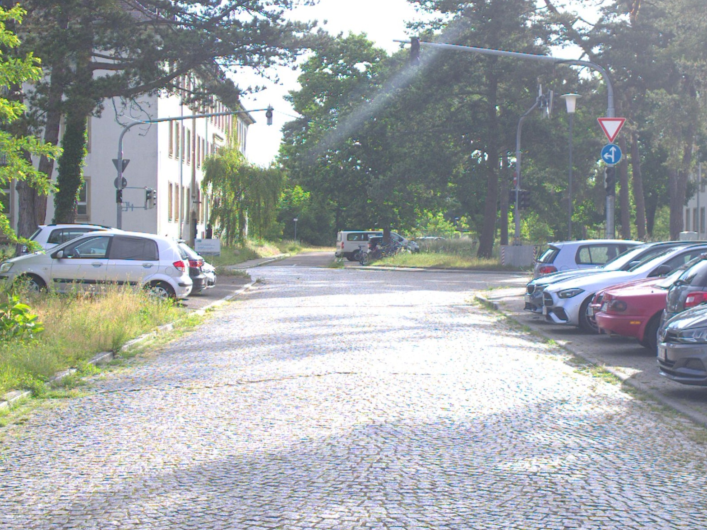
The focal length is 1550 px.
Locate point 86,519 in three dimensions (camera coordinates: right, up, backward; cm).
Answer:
(-144, -137, -833)

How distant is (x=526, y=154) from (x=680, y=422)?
58794 mm

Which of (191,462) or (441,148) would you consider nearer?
(191,462)

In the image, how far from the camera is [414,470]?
10.1 metres

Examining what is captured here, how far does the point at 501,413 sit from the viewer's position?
13491 millimetres

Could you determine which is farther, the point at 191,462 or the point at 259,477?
the point at 191,462

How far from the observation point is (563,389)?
51.9 feet

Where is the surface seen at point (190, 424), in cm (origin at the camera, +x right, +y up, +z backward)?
(-131, -128, -1244)

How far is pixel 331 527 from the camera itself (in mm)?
8043

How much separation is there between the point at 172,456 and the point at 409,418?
2747 mm

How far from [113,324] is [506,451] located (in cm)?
1143

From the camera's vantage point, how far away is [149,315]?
2313 cm

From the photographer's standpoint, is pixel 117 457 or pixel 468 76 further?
pixel 468 76

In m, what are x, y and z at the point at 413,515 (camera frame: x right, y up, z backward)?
(0.33, -1.36, -8.49)

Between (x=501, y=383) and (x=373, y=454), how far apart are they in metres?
5.76

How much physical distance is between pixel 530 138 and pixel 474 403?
177 feet

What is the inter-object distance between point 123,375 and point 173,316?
8.02 metres

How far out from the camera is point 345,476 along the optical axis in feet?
31.8

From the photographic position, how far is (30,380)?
14623 millimetres

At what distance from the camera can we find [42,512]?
858 cm

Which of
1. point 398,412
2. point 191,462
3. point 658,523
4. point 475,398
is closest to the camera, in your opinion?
point 658,523

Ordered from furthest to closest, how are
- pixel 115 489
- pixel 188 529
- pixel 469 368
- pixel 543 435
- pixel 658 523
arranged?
1. pixel 469 368
2. pixel 543 435
3. pixel 115 489
4. pixel 658 523
5. pixel 188 529

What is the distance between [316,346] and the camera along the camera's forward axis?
20.7 m
